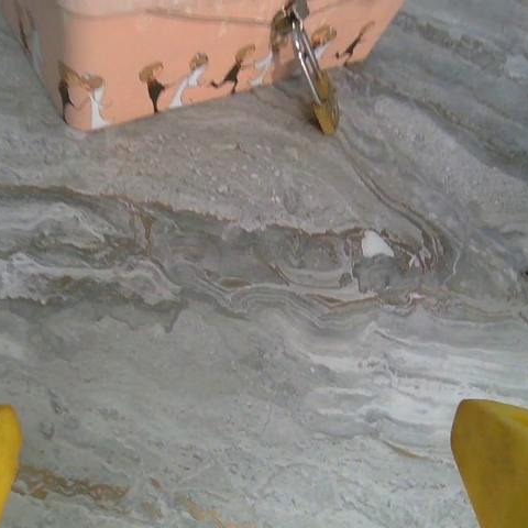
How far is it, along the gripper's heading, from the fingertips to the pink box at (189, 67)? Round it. 7 in
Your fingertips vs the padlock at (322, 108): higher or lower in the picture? lower
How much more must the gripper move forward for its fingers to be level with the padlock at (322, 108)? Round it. 8 in
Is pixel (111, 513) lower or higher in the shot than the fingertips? lower
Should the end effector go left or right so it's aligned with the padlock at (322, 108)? right
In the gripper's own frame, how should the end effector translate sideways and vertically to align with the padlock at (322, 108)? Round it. 2 in right, 2 in up
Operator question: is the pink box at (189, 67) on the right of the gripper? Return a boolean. false
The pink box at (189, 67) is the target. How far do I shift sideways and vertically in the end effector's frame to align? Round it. 1 in left, 3 in up
